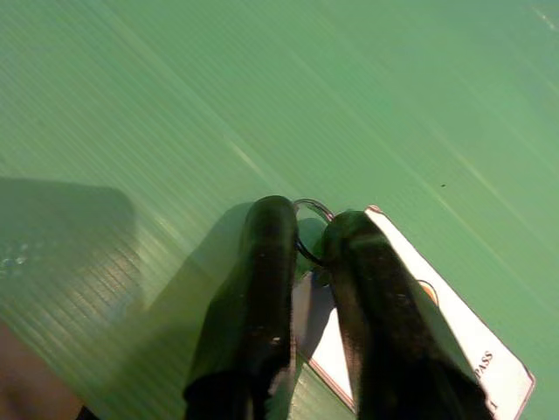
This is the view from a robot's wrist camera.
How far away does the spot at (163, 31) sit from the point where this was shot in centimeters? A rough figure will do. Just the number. 13
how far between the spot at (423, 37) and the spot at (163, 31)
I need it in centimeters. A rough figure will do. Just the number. 12
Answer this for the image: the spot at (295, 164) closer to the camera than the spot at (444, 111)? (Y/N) Y
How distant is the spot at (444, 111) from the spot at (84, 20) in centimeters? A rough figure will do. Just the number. 15
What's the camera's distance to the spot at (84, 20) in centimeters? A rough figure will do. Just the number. 12
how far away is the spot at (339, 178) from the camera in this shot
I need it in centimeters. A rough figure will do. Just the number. 13
